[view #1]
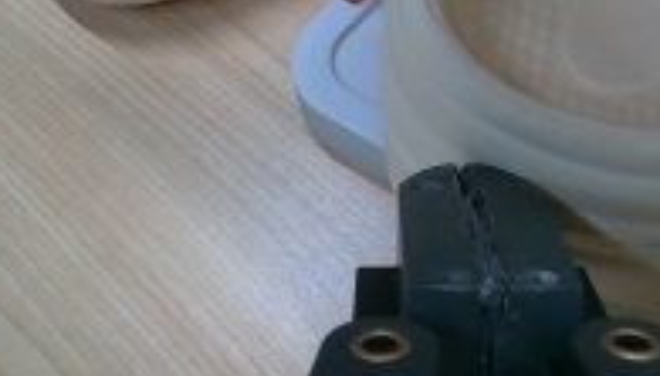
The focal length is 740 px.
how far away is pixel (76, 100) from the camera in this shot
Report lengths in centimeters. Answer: About 19.9cm from the camera.
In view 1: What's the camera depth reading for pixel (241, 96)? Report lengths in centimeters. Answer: That's 18.9cm.
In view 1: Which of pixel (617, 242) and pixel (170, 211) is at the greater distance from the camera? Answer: Pixel (170, 211) is the farther one.
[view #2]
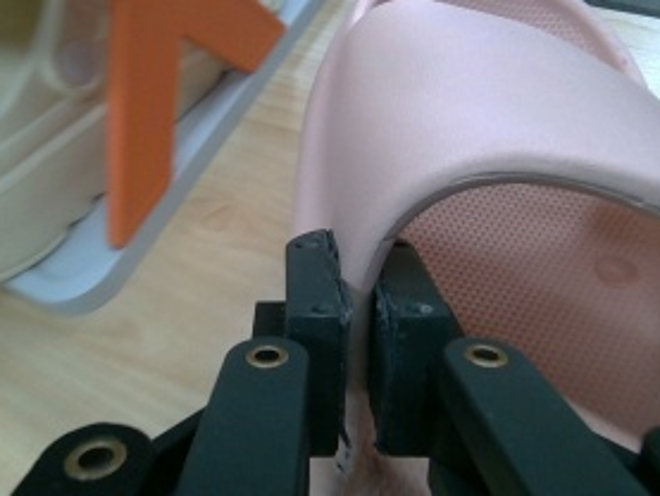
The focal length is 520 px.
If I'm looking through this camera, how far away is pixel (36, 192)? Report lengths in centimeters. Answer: Looks like 18.9cm.
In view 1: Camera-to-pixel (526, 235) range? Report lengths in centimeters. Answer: I'd say 8.1cm.
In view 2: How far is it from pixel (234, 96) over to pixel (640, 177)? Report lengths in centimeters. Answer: They're about 20.1cm apart.
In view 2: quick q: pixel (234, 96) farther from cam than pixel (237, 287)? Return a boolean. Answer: True
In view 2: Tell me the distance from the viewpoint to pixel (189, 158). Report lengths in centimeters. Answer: That's 22.9cm.
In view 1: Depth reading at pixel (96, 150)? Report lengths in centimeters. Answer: Depth: 18.8cm.
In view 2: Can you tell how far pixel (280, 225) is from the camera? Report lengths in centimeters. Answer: That's 21.9cm.
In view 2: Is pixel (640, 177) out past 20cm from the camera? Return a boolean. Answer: False
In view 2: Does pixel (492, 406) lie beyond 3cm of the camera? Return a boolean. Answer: True
